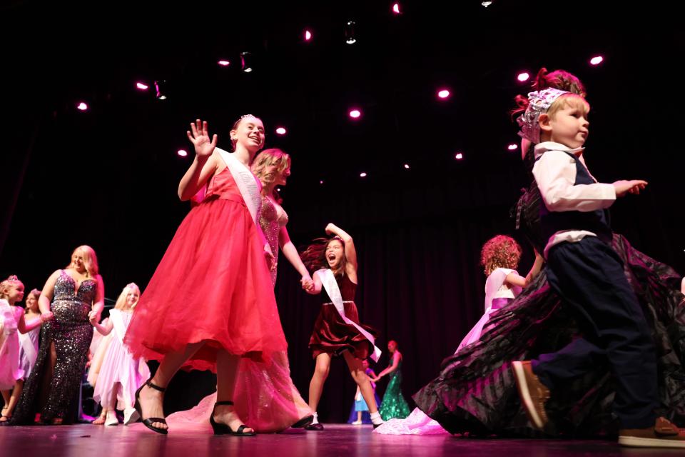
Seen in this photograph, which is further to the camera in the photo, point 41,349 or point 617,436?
point 41,349

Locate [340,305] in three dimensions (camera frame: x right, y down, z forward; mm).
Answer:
(-23, 697, 4387)

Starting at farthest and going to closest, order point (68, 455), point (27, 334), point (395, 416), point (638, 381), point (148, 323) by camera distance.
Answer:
point (395, 416) > point (27, 334) > point (148, 323) > point (638, 381) > point (68, 455)

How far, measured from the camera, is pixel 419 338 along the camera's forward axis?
9.46 m

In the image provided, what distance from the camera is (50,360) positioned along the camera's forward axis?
5.29 m

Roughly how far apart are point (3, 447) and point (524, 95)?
22.5 ft

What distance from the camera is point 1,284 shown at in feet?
18.1

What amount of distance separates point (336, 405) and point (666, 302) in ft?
28.8

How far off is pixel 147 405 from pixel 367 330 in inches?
107

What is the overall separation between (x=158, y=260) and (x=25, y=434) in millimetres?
8426

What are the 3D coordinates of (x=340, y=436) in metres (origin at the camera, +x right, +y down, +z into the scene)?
(-0.01, 0.95, 2.21)

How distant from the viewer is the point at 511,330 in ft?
6.81

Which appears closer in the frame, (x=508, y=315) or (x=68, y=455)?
(x=68, y=455)

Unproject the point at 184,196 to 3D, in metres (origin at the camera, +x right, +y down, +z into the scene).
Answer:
(-0.78, -0.16, 2.37)

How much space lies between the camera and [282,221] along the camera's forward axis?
314 centimetres

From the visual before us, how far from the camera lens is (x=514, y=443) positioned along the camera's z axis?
1583 millimetres

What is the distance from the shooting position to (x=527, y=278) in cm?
275

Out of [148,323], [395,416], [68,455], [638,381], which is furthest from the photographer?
[395,416]

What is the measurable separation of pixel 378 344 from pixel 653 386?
8.67 metres

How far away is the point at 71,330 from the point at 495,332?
4810mm

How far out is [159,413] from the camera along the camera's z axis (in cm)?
203

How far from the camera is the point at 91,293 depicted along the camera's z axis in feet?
17.2

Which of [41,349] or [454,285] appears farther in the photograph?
[454,285]
